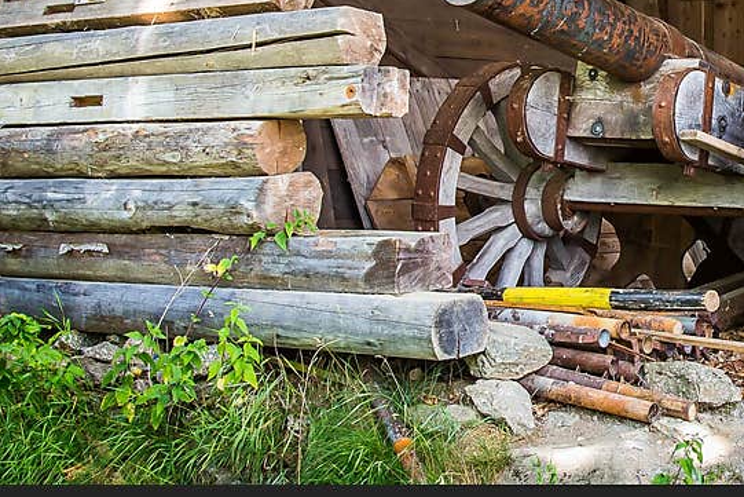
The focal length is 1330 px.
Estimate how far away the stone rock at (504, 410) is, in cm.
470.3
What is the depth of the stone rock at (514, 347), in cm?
493.8
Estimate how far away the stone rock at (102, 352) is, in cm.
508.6
